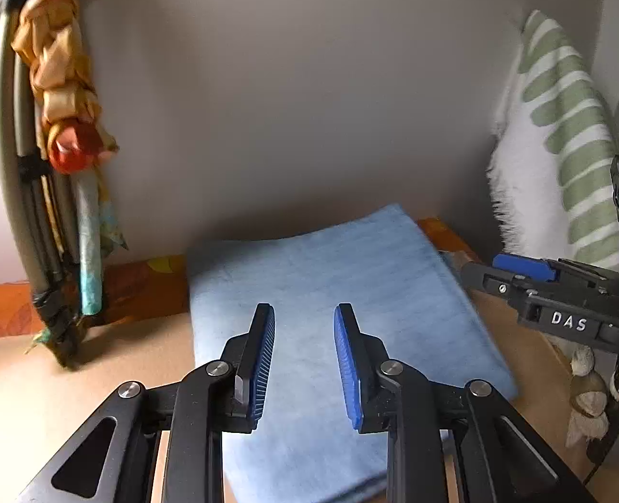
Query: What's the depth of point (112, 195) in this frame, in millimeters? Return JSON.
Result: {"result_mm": 225}
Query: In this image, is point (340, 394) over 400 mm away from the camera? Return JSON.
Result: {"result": false}
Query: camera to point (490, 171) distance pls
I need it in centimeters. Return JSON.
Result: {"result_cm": 37.2}
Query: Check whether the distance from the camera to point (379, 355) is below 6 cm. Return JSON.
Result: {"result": false}
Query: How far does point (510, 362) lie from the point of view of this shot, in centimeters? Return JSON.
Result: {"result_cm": 27.0}
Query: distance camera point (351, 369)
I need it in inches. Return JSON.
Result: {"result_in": 3.2}
